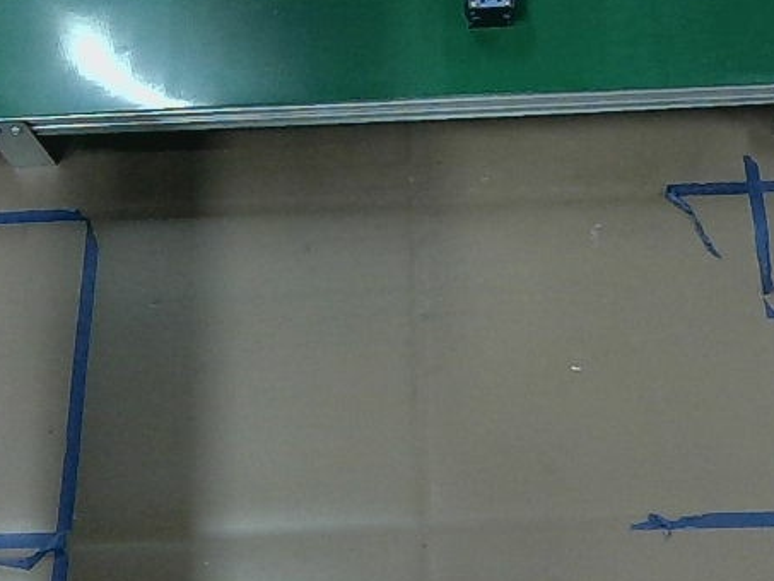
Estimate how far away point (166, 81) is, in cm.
86.0
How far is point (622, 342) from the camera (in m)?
0.83
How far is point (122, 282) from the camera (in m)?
0.87
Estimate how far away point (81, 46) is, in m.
0.87
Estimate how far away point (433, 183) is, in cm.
89.4
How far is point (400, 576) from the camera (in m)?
0.77
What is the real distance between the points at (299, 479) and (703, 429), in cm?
27.3
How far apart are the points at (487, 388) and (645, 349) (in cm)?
11.3
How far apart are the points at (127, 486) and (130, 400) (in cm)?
6.0
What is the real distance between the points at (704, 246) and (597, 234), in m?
0.08
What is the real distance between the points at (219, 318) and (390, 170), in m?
0.17
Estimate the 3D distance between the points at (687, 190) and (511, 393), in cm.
20.1
